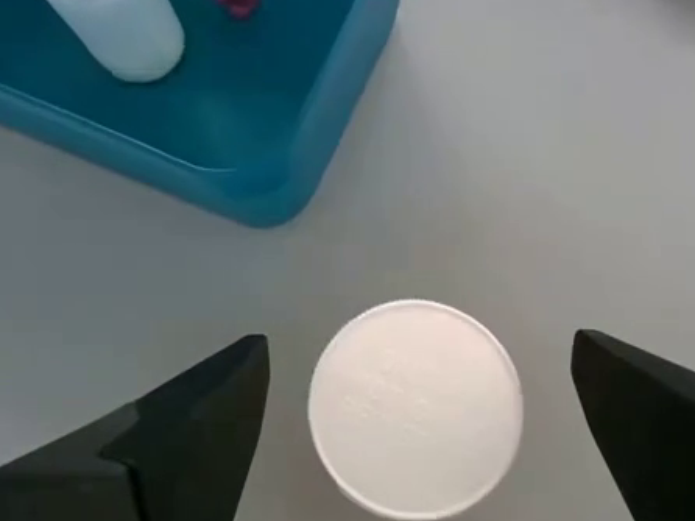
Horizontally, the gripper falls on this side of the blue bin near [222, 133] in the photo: right
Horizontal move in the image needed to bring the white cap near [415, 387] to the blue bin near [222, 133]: left.
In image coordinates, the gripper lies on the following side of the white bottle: right.
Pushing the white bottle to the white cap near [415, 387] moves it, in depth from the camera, closer
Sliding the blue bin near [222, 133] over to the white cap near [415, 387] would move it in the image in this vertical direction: down.
